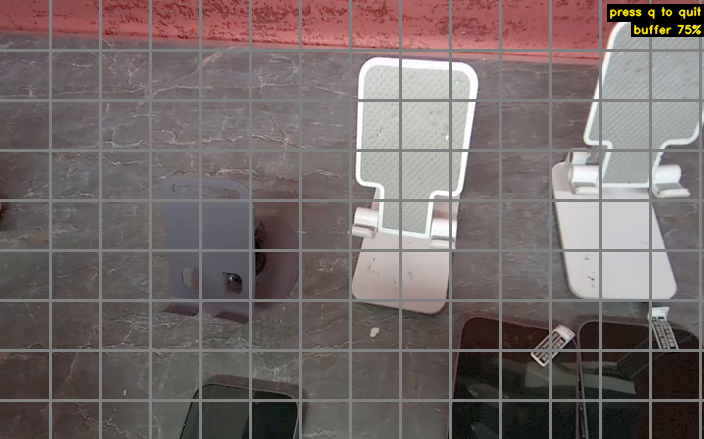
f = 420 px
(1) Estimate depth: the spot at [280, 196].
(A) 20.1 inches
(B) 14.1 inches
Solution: (B) 14.1 inches
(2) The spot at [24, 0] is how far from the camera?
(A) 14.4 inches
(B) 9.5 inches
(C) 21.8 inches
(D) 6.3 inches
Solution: (C) 21.8 inches
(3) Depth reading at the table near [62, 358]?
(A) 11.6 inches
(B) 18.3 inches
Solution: (A) 11.6 inches
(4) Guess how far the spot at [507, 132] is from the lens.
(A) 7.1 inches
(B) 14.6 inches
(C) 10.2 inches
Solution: (B) 14.6 inches
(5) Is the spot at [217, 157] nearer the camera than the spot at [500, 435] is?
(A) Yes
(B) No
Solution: (B) No
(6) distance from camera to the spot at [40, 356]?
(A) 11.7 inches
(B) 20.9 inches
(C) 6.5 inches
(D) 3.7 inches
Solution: (A) 11.7 inches
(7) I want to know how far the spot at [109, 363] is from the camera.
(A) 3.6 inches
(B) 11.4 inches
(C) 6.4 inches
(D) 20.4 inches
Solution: (B) 11.4 inches
